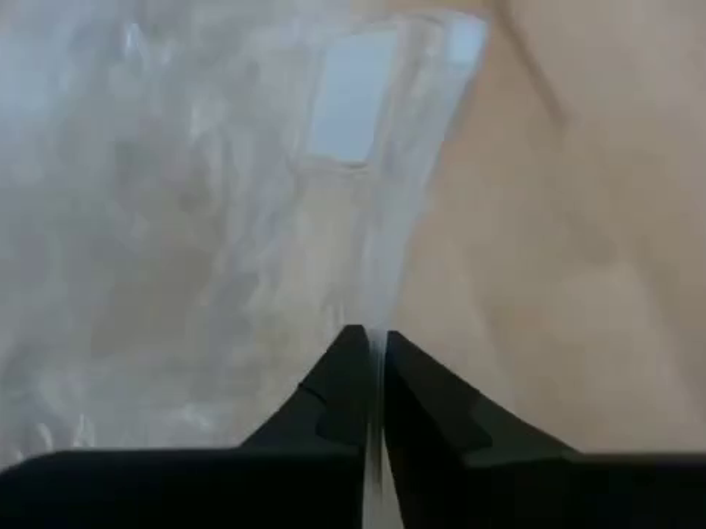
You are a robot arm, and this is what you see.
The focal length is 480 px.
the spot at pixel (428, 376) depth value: 8.1 centimeters
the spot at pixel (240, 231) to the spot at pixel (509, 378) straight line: 8.5 centimeters
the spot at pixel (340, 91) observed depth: 15.8 centimeters
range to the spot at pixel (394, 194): 14.5 centimeters
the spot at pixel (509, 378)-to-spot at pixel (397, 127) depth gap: 2.9 centimeters
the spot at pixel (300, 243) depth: 13.9 centimeters
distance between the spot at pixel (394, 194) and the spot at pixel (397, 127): 2.5 centimeters
